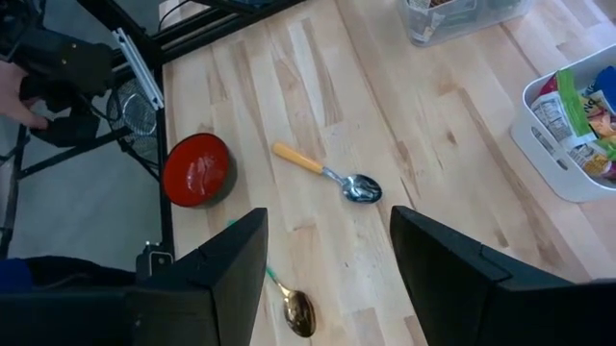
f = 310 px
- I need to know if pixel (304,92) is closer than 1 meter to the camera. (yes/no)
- yes
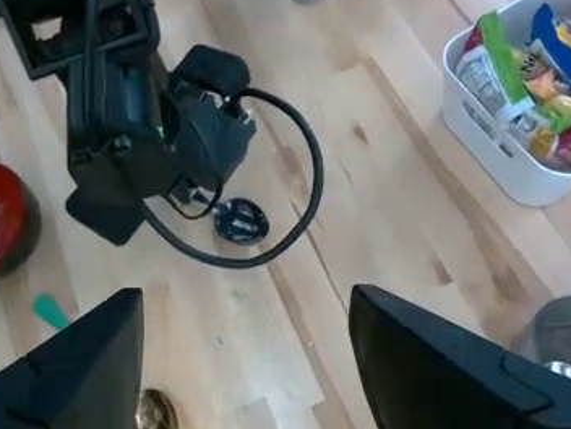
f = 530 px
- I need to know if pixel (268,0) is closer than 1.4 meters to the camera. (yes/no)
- yes
